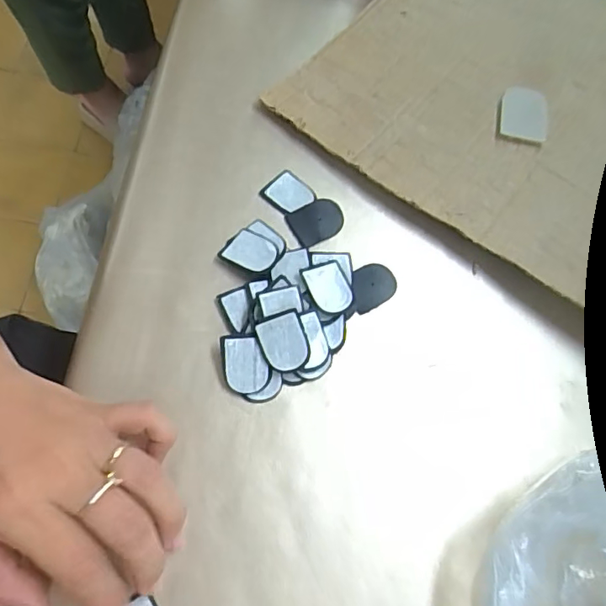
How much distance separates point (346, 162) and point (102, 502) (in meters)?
0.249

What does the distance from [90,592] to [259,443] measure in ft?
0.335

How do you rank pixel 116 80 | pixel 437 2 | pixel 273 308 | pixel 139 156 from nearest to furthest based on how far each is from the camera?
pixel 273 308 → pixel 139 156 → pixel 437 2 → pixel 116 80

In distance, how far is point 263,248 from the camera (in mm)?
313

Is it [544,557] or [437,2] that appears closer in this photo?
[544,557]

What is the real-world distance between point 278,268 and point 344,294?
0.043 meters

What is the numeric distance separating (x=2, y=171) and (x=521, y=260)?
3.873 feet

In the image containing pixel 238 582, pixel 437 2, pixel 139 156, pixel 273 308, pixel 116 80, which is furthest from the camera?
pixel 116 80

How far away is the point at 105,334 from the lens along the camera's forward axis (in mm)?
295

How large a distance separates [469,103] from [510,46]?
69 millimetres

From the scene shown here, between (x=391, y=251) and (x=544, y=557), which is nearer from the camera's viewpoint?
(x=544, y=557)

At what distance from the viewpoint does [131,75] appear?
1.157 m

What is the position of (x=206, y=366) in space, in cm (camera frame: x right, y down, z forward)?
(-5.6, 3.7, 29.3)

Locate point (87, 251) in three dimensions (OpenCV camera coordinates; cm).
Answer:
(-38.3, -9.2, 90.4)

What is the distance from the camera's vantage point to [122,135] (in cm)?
88.6

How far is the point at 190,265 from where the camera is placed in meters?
0.314

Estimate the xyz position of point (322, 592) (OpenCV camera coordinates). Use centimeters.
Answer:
(1.0, 14.5, 25.3)

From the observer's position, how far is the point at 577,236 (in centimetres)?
32.5

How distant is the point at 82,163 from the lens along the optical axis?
1.148 meters

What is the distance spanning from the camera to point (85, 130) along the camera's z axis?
1159 millimetres

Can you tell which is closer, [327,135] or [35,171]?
[327,135]

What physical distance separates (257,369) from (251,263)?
2.58 inches

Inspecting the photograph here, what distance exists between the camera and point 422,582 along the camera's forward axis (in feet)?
0.867
